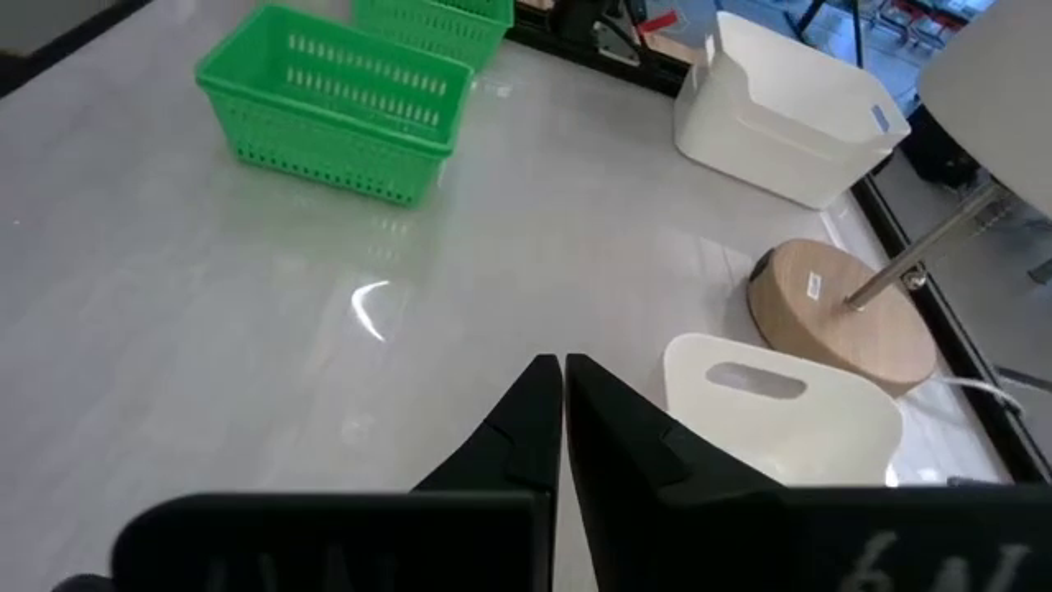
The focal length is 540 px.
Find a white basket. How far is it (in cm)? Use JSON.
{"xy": [791, 120], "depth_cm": 49.0}
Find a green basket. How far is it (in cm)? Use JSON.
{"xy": [454, 27], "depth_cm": 48.6}
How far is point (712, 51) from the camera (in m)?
0.511
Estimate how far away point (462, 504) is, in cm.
3.4
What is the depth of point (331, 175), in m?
0.356
